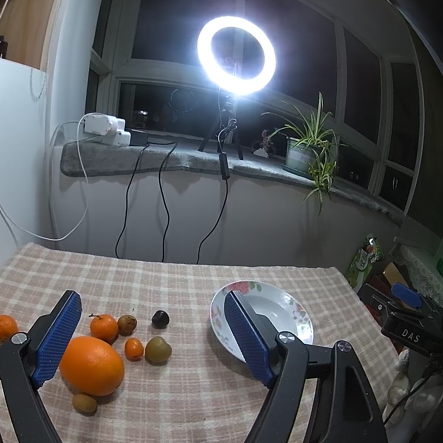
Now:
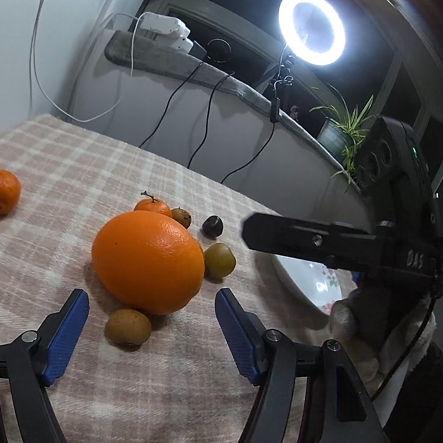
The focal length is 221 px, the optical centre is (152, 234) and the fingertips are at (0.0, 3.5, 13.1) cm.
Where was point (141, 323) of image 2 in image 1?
[86, 401]
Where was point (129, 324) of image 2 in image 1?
[79, 402]
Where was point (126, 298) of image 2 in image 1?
[77, 388]
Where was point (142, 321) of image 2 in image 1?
[87, 400]
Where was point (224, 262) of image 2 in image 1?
[161, 351]
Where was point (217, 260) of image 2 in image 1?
[155, 350]
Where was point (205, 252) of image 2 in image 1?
[146, 346]
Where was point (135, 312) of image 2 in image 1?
[85, 396]
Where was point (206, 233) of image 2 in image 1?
[155, 325]
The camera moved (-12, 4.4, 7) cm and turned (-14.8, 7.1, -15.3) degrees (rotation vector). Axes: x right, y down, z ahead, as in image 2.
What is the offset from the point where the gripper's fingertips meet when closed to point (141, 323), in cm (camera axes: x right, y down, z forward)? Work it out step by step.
Same point in image 1: (86, 401)
Lens distortion: too large to triangulate
Estimated depth ≈ 12.3 cm
Right of the camera ≈ -0.7 cm
Down from the camera ≈ 5.3 cm
Offset = (right, down, depth) − fingertips = (-0.7, 5.3, 12.3) − (0.0, 3.5, 13.1) = (-0.7, 1.8, -0.8) cm
Between the fingers? maybe
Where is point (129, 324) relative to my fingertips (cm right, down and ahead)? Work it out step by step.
Same point in image 1: (79, 402)
Lens distortion: too large to triangulate
Estimated depth ≈ 12.0 cm
Right of the camera ≈ -1.4 cm
Down from the camera ≈ 5.2 cm
Offset = (right, down, depth) − fingertips = (-1.4, 5.2, 12.0) − (0.0, 3.5, 13.1) = (-1.4, 1.7, -1.1) cm
Between the fingers? maybe
